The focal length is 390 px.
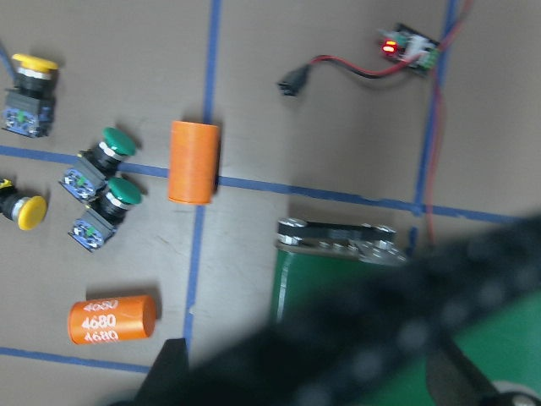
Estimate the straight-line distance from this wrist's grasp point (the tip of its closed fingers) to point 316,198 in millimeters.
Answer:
286

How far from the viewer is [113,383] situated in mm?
476

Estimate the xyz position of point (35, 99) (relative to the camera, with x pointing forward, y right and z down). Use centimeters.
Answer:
(38.8, -23.6, -10.4)

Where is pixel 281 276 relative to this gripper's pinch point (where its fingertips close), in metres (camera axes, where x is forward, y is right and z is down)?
(0.216, -0.005, 0.011)

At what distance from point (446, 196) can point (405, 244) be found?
0.070 metres

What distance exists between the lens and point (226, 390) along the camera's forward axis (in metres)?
0.128

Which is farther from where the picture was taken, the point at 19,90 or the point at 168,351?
the point at 19,90

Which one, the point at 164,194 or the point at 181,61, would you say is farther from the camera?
the point at 164,194

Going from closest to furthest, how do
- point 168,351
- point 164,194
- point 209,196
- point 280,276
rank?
point 168,351 → point 280,276 → point 209,196 → point 164,194

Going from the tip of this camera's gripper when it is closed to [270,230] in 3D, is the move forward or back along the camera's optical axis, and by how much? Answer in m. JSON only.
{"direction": "forward", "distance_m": 0.282}

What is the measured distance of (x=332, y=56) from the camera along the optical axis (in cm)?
41.0

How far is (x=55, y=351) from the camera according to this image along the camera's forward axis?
0.468 m

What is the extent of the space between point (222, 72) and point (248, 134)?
0.070m

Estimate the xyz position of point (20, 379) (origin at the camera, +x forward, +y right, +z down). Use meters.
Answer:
(0.475, -0.307, 0.213)

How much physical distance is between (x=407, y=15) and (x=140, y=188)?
339mm

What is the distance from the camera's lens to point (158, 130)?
426 millimetres

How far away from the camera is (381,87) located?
0.416m

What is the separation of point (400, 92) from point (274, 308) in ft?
0.855

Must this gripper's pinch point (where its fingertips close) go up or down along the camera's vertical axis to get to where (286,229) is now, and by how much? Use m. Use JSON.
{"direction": "up", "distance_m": 0.034}

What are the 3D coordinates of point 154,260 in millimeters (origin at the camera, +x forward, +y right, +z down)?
(450, -136, 64)

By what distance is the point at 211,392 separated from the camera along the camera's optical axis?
12.8 centimetres

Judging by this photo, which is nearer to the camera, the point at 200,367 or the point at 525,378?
the point at 200,367

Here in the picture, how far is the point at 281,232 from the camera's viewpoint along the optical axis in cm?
37.3

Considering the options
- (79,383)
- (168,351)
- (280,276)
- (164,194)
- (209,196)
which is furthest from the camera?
(79,383)

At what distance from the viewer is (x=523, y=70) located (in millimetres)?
416

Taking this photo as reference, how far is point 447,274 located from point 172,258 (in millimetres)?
350

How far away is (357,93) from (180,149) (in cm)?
19.4
